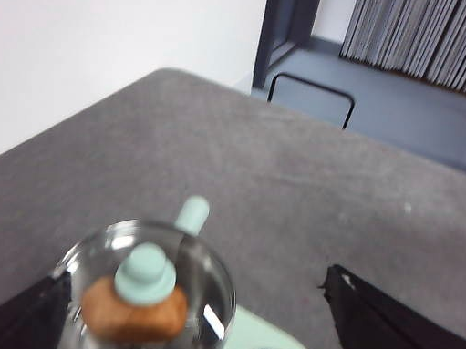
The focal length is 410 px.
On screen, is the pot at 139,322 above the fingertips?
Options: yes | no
no
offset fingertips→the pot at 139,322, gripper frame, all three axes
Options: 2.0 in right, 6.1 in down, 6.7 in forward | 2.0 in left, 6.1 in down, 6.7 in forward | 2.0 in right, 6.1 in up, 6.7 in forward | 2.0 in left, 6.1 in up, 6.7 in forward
2.0 in left, 6.1 in down, 6.7 in forward
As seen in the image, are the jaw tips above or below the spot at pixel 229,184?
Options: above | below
below
